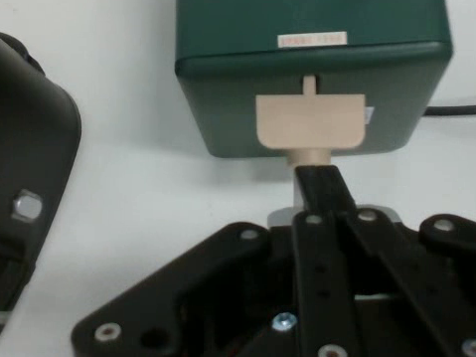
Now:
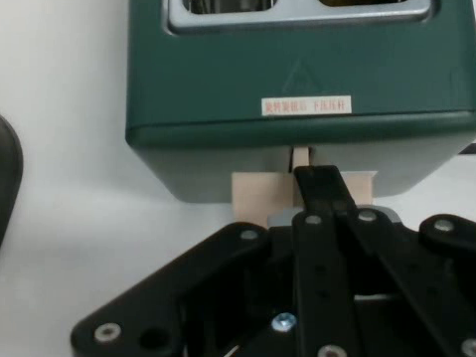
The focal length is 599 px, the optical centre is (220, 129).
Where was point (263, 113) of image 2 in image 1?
[279, 46]
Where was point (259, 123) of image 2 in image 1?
[276, 54]
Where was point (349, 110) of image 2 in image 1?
[345, 42]
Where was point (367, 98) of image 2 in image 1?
[359, 33]
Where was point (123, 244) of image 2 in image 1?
[164, 193]
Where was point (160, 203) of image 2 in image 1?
[195, 160]
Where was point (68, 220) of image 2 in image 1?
[118, 174]
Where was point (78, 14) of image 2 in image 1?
[125, 8]
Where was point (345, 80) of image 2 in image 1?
[341, 20]
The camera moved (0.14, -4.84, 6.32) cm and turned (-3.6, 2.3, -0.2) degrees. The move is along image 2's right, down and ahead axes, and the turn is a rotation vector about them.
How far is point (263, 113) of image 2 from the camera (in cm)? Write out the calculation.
In image 1: (279, 46)
Lens distortion: small
With the camera's turn undone = (279, 46) rotated by (3.6, -2.3, 0.2) degrees = (256, 8)
Shift in y = 8 - 113 = -105 px
Pixels from centre = 8 - 129 = -121 px
Depth = (focal length × move down - pixels from centre × move ahead) / shift = (599 × (-4.84) - (-121) × 6.32) / (-105) = (-2899.16 - (-764.72)) / (-105) = -2134.44 / (-105) = 20.3 cm
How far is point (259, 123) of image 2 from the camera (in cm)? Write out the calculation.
In image 1: (276, 54)
Lens distortion: small
With the camera's turn undone = (276, 54) rotated by (3.6, -2.3, 0.2) degrees = (253, 16)
Shift in y = 16 - 123 = -107 px
Pixels from centre = 16 - 129 = -113 px
Depth = (focal length × move down - pixels from centre × move ahead) / shift = (599 × (-4.84) - (-113) × 6.32) / (-107) = (-2899.16 - (-714.16)) / (-107) = -2185 / (-107) = 20.4 cm
